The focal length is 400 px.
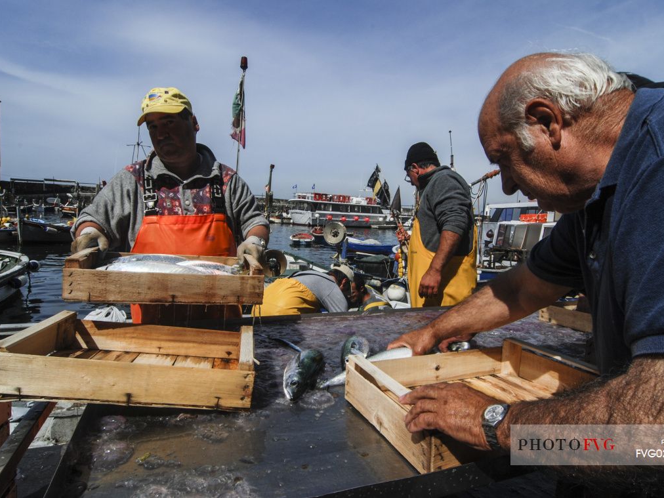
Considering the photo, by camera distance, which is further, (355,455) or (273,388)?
(273,388)

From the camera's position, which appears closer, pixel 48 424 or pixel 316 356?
pixel 316 356

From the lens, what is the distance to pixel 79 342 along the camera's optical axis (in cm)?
231

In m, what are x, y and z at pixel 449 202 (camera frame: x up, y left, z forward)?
(0.54, -1.36, 4.64)

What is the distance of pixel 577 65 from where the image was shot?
4.91 ft

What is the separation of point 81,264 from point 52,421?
80.4 inches

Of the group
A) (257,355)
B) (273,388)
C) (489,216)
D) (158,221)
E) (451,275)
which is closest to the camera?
(273,388)

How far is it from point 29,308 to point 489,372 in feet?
61.7

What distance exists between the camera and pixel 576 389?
135 centimetres

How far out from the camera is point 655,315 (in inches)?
43.8

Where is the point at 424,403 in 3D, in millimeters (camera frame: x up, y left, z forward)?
(-593, -353, 1534)

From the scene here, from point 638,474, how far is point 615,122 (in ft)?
3.84

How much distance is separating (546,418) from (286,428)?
1074 mm

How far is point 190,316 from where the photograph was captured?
10.4 feet

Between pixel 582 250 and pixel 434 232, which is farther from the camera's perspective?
pixel 434 232

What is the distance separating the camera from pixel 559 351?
3116mm

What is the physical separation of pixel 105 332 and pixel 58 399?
0.76 meters

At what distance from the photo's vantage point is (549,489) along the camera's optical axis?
2300 millimetres

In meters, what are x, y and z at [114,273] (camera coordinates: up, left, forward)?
(-0.13, 1.13, 2.06)

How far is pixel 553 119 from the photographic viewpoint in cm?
153

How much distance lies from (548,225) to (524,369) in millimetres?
17269

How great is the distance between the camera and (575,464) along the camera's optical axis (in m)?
1.22

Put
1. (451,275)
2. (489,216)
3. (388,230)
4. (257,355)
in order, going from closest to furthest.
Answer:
(257,355)
(451,275)
(489,216)
(388,230)
